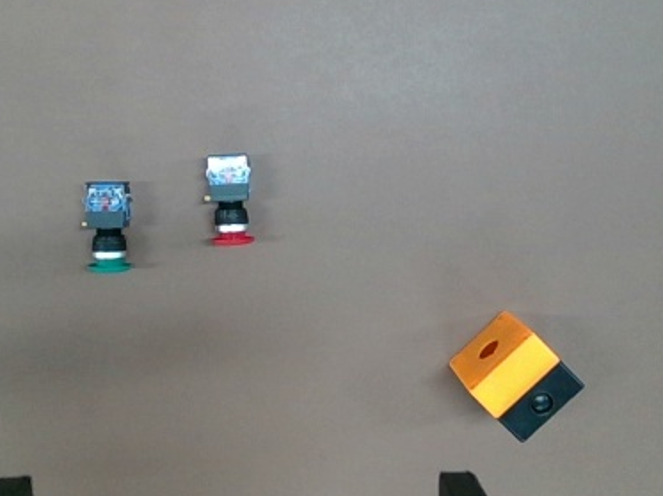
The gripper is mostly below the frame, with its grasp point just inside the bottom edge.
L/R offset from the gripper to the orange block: 7.8 inches to the right
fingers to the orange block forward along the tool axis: 15.4 inches
